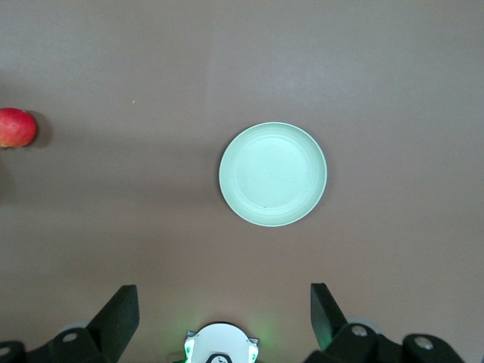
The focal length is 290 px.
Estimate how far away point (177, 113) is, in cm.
61.5
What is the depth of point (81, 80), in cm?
60.3
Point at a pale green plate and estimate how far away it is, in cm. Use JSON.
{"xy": [273, 173], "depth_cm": 63.5}
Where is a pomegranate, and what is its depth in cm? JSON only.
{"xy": [17, 124], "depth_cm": 57.5}
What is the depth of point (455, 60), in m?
0.575
